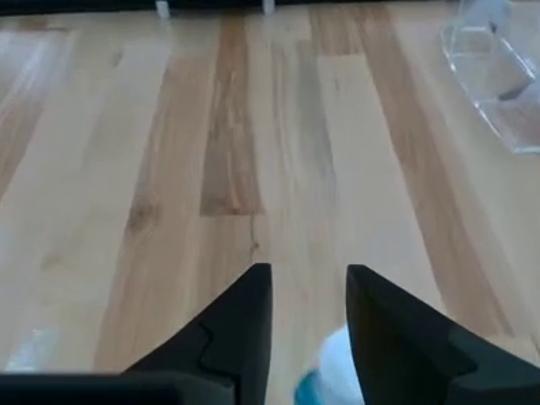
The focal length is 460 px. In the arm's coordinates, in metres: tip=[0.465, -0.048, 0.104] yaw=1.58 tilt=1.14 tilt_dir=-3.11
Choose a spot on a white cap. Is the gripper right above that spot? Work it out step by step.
White cap: at (339, 391)
Where the gripper would land: (304, 374)
Offset right in the picture ~ 0.008 m
Offset up in the picture ~ -0.013 m
Picture right, in the arm's axes = (cos(yaw), sin(yaw)) = (cos(1.58), sin(1.58)) = (-0.009, 1.000)
Picture up, in the arm's axes = (-sin(yaw), cos(yaw)) = (-1.000, -0.009)
Move = offset right * picture right + offset up * picture up = 0.008 * (-0.009, 1.000) + (-0.013) * (-1.000, -0.009) = (0.013, 0.008) m
New position = tip + move = (0.465, -0.048) + (0.013, 0.008) = (0.478, -0.040) m
Length of the move = sqrt(0.013**2 + 0.008**2) = 0.015 m
Lined up (within 0.02 m)? 0.015 < 0.02, so yes
